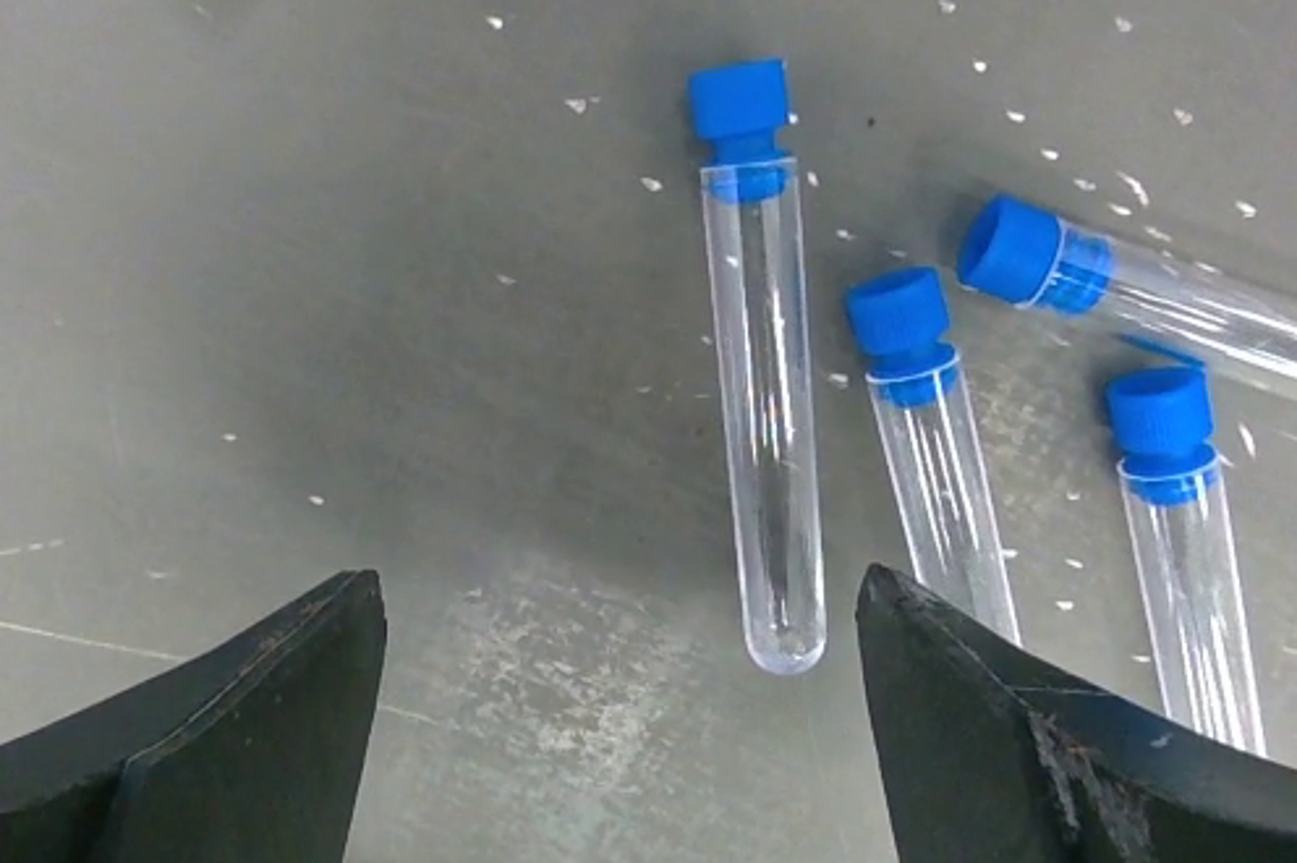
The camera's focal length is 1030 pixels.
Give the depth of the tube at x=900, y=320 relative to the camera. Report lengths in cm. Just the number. 13.6
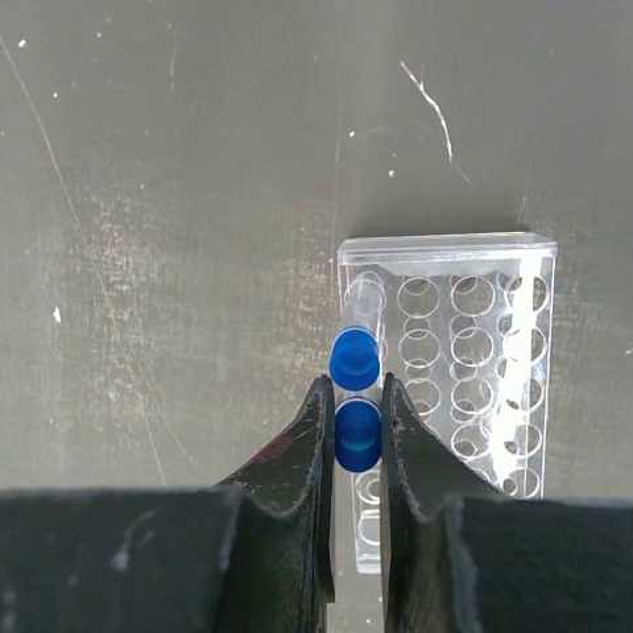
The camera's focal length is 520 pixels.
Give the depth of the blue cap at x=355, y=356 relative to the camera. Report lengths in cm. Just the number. 12.8
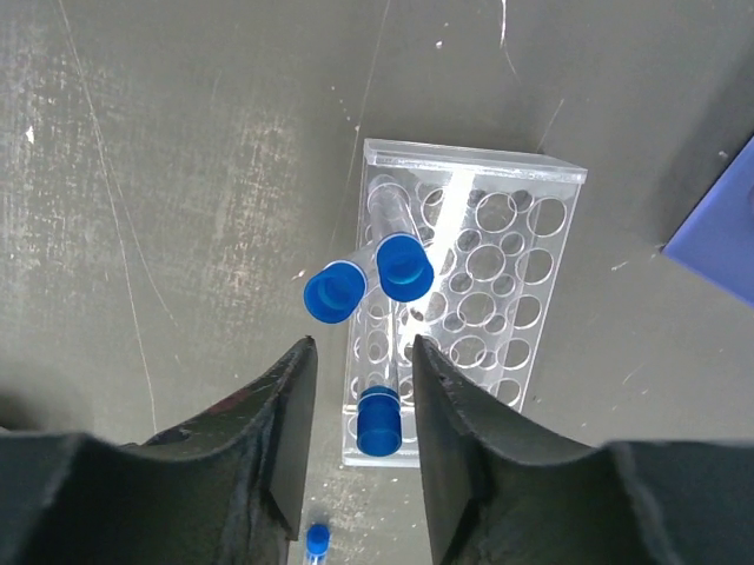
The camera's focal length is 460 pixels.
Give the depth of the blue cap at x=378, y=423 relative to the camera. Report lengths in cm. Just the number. 12.3
